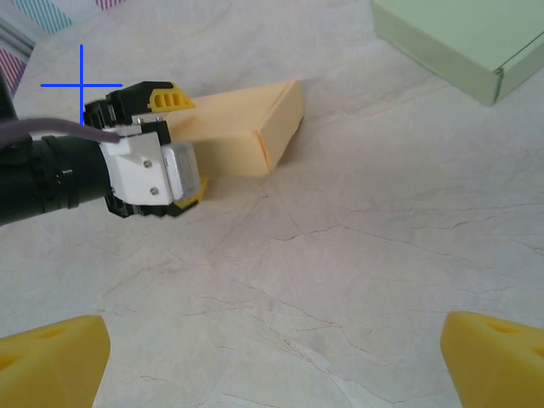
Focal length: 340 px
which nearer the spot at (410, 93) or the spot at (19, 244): The spot at (410, 93).
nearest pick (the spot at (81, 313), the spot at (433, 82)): The spot at (433, 82).
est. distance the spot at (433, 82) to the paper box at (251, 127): 175 millimeters.
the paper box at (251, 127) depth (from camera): 282 millimeters.
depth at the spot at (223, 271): 335 millimeters.
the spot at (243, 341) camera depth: 302 millimeters.
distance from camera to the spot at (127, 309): 373 millimeters.
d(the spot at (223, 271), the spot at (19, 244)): 381 millimeters.
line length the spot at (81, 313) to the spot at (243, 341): 228 millimeters.
